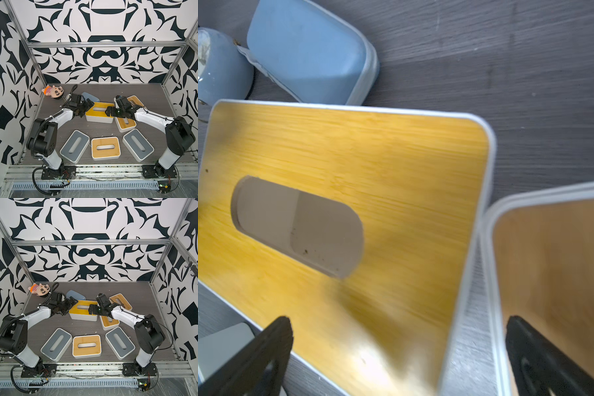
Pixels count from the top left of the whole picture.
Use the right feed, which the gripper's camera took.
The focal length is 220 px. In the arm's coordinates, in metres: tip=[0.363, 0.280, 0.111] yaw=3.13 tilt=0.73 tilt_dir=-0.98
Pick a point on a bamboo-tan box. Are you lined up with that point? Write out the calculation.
Bamboo-tan box: at (577, 240)
Going straight down, the gripper lands at: (403, 326)
Offset right in the image ≈ 0.069 m
Offset up in the image ≈ 0.035 m
Image right, in the arm's axes = (cos(yaw), sin(yaw)) = (cos(3.13), sin(3.13)) = (-1.000, 0.012)
Image up, in the arm's axes = (-sin(yaw), cos(yaw)) = (-0.012, -1.000)
Move = offset right * image right + offset up * image up = 0.069 * (-1.000, 0.012) + 0.035 * (-0.012, -1.000) = (-0.069, -0.034) m
Goal = tip + move = (0.363, 0.280) + (-0.069, -0.034) = (0.294, 0.246) m
Length of the move = sqrt((-0.069)^2 + (-0.034)^2) = 0.077 m
Lined up (within 0.02 m)? 0.077 >= 0.02, so no
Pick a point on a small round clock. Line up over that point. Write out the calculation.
Small round clock: at (206, 65)
Going straight down, the gripper lands at: (403, 326)
Offset right in the image ≈ -0.276 m
Offset up in the image ≈ 0.218 m
Image right, in the arm's axes = (cos(yaw), sin(yaw)) = (cos(3.13), sin(3.13)) = (-1.000, 0.012)
Image up, in the arm's axes = (-sin(yaw), cos(yaw)) = (-0.012, -1.000)
Move = offset right * image right + offset up * image up = -0.276 * (-1.000, 0.012) + 0.218 * (-0.012, -1.000) = (0.273, -0.221) m
Goal = tip + move = (0.363, 0.280) + (0.273, -0.221) = (0.636, 0.059) m
Length of the move = sqrt(0.273^2 + (-0.221)^2) = 0.351 m
Already lined up (within 0.02 m)? 0.351 >= 0.02, so no
